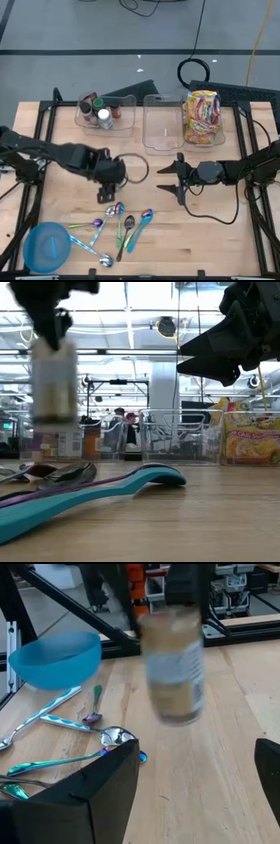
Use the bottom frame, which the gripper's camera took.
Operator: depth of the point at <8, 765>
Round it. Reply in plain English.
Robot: The depth is 35 centimeters.
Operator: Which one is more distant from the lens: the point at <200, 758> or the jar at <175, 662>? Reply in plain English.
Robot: Farther: the point at <200, 758>
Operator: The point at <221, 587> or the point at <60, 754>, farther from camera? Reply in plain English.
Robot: The point at <221, 587> is further.
